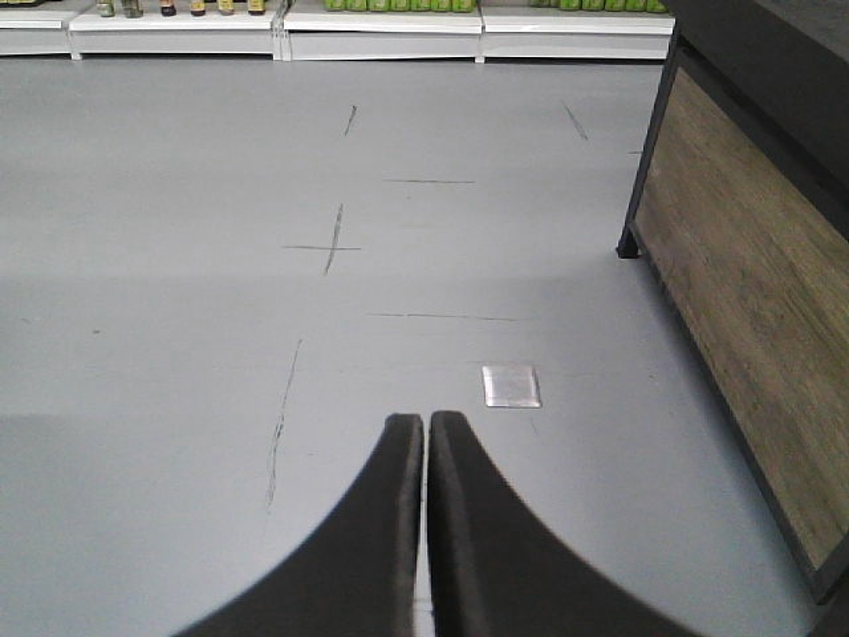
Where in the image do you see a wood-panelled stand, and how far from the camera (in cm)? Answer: (x=744, y=280), 116 cm
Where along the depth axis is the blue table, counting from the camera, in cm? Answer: This image doesn't seem to have a blue table in it.
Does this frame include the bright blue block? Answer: nope
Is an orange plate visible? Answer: nope
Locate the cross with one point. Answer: (x=332, y=247)
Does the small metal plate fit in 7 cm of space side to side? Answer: nope
